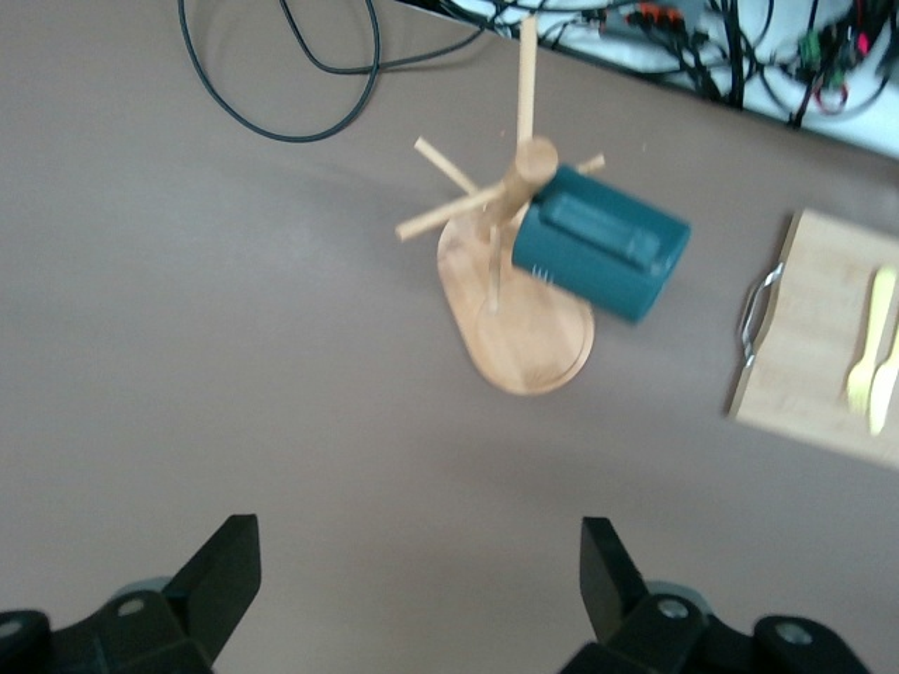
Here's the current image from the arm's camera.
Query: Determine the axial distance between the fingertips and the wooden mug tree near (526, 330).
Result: Around 42.9 cm forward.
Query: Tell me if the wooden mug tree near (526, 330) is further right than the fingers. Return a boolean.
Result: True
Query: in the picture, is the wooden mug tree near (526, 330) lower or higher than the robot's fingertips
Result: The wooden mug tree near (526, 330) is higher in the picture.
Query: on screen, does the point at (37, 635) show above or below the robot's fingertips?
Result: In the photo, the point at (37, 635) is below the robot's fingertips.
